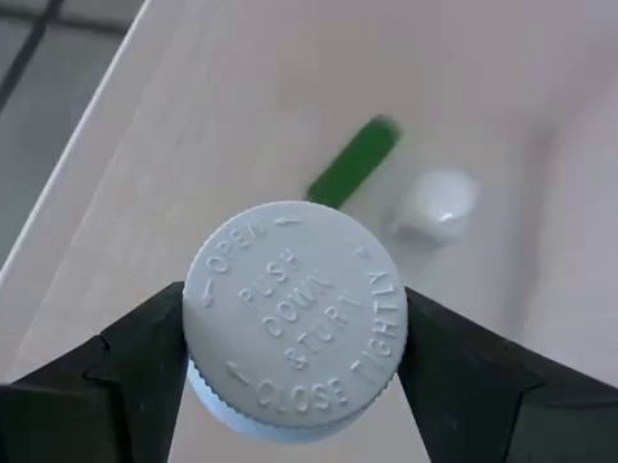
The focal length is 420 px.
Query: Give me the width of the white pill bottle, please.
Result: Approximately 51 mm.
